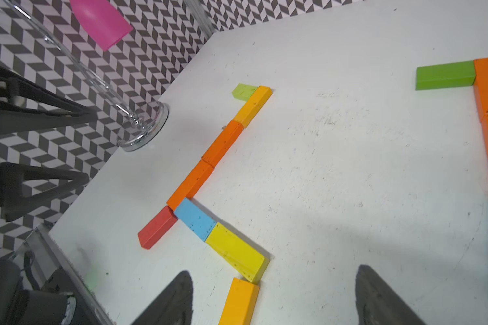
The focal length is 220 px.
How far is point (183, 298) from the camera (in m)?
0.086
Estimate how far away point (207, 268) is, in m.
0.271
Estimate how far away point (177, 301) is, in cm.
8.1
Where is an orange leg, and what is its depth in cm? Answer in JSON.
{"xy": [237, 310], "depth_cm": 22.1}
